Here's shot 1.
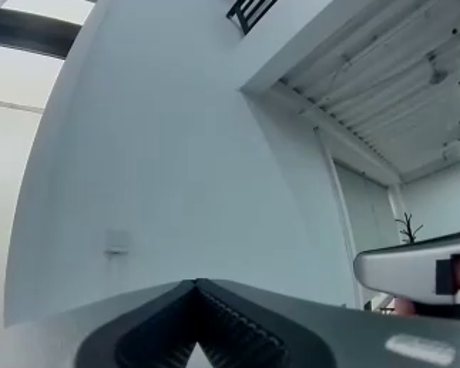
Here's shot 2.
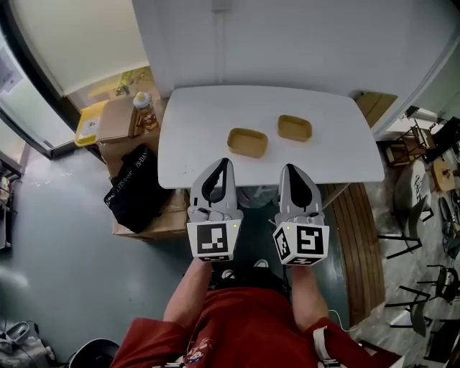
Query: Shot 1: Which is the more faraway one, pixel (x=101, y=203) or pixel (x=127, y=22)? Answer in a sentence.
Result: Pixel (x=127, y=22) is more distant.
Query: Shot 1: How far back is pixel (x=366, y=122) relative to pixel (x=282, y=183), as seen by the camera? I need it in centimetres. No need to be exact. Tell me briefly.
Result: Approximately 110 cm.
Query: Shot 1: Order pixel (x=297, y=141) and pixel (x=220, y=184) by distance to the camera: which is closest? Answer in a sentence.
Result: The closer one is pixel (x=220, y=184).
